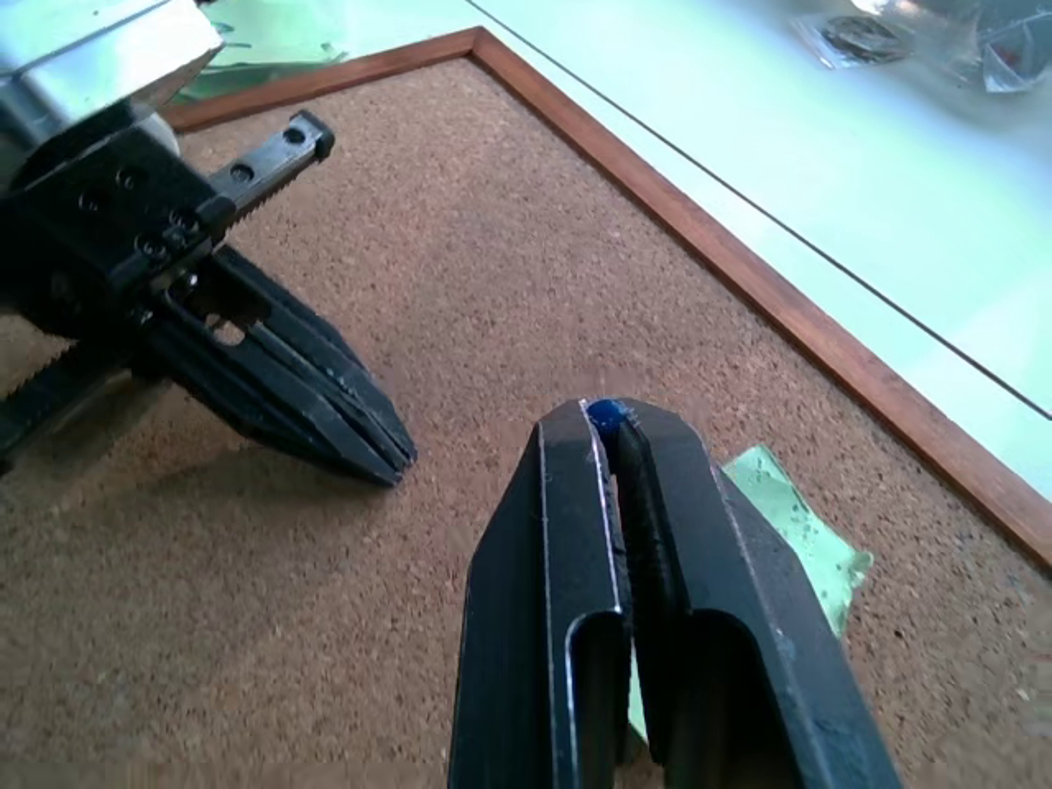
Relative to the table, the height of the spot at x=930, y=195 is 0.0 inches.
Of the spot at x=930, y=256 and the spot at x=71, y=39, the spot at x=71, y=39 is higher.
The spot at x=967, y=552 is 0.8 inches above the table.
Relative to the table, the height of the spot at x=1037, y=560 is 0.9 inches.
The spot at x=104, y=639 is 0.6 inches above the table.
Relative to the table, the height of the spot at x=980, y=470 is 0.9 inches.
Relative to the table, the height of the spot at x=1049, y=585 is 0.9 inches.
